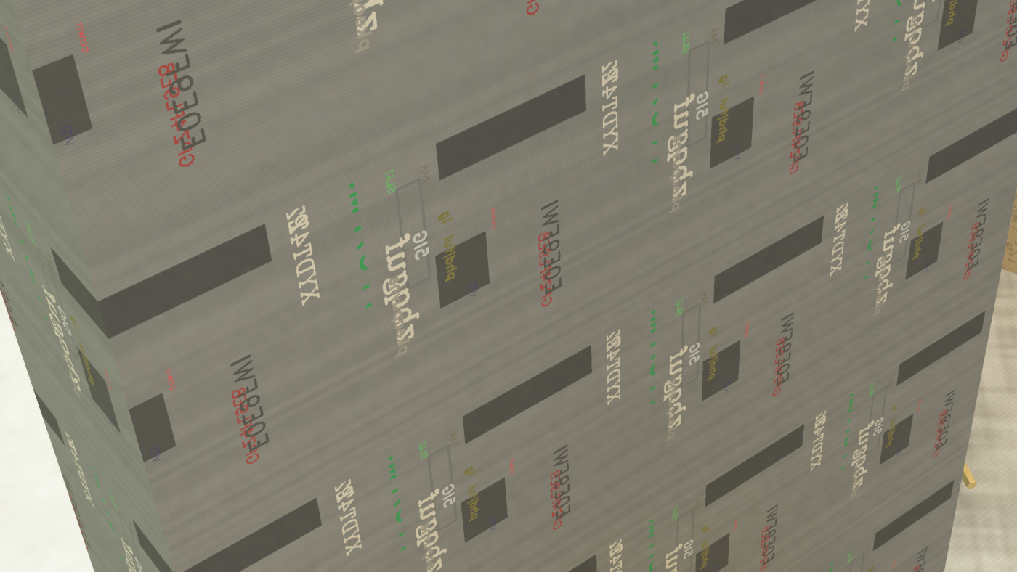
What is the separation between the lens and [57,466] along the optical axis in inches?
56.99

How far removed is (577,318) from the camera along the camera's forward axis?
11.77 inches

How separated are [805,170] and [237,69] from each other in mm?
134

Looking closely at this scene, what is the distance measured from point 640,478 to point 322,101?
0.441 feet

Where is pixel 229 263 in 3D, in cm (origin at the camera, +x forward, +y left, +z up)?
(24.1, 4.1, 0.3)

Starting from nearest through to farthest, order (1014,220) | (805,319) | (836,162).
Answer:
1. (836,162)
2. (805,319)
3. (1014,220)

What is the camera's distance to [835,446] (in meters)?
0.385

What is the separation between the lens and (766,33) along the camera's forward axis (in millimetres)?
290

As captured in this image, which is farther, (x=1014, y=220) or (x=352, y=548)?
(x=1014, y=220)

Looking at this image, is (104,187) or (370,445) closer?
(104,187)

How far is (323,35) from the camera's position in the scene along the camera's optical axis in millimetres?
230

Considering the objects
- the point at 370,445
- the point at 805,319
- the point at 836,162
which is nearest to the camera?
the point at 370,445

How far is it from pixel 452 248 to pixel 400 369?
0.023 m

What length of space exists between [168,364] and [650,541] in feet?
0.473

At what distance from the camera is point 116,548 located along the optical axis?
0.305m

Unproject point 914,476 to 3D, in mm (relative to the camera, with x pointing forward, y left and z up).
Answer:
(419, -103, -48)

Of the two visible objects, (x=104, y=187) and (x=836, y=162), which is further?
(x=836, y=162)

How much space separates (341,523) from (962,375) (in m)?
0.184

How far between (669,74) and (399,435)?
0.077 meters

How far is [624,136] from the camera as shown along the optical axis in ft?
0.921

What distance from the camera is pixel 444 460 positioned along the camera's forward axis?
297 millimetres

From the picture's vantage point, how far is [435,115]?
9.89 inches

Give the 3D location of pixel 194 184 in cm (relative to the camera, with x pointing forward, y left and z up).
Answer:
(23.0, 4.4, 1.4)
